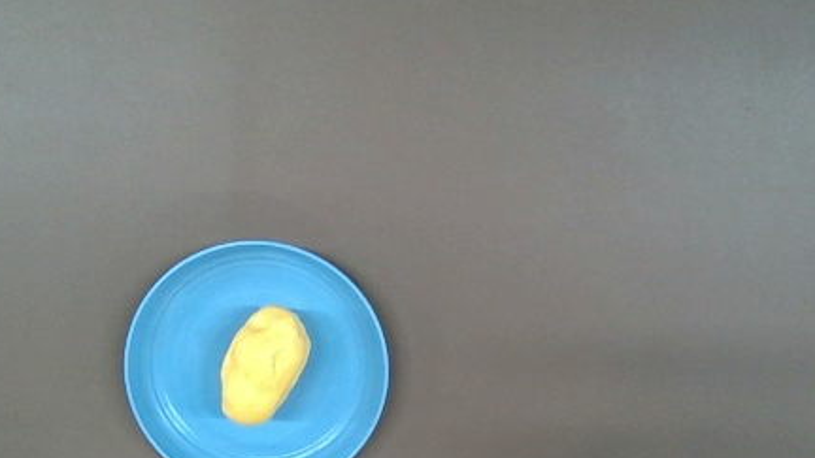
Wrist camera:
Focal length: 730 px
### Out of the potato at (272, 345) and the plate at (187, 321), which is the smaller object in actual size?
the potato

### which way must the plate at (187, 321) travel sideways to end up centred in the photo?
right

